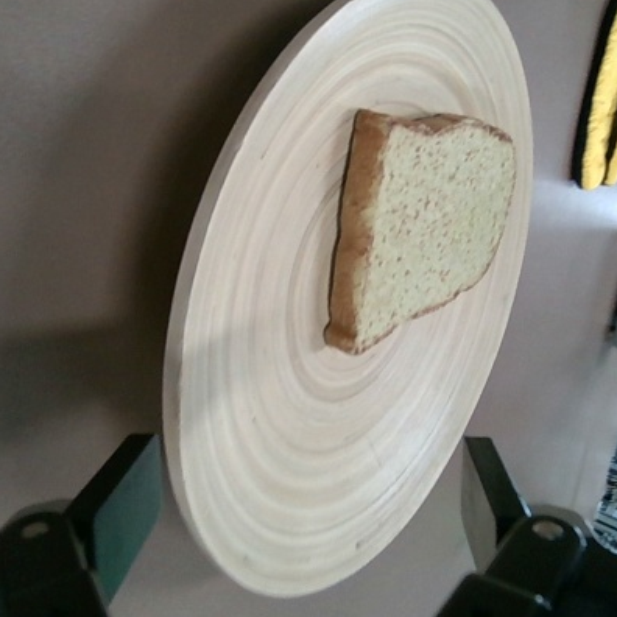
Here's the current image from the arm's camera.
how to center the jaws on the bread located at <427, 186>? left or right, up or down, how much
A) 5.1 cm right, 8.2 cm down B) 5.1 cm right, 8.2 cm up C) 5.1 cm left, 8.2 cm down D) 5.1 cm left, 8.2 cm up
B) 5.1 cm right, 8.2 cm up
How far must you still advance to be level with the bread located at <427, 186>?
A) 32.7 cm B) 15.3 cm
B) 15.3 cm
Robot, how far are your fingertips from the round wooden plate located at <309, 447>?
A) 14.8 cm B) 61.9 cm C) 7.2 cm D) 30.2 cm
A) 14.8 cm
